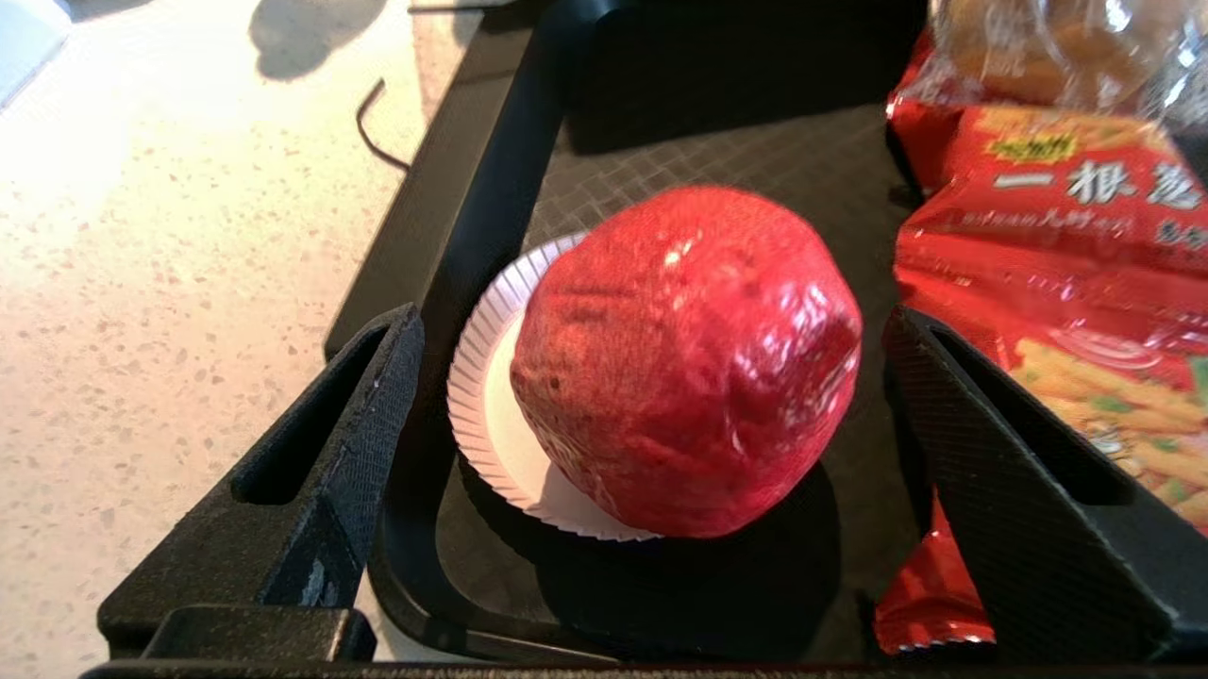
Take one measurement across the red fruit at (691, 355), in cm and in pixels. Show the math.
Physical size ≈ 6.5 cm
Endpoints: (594, 232), (794, 485)
Size in the image = √((794 - 594)² + (485 - 232)²) = 323 px
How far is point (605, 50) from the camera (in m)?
0.265
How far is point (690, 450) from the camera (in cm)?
10.9
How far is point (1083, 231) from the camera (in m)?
0.158
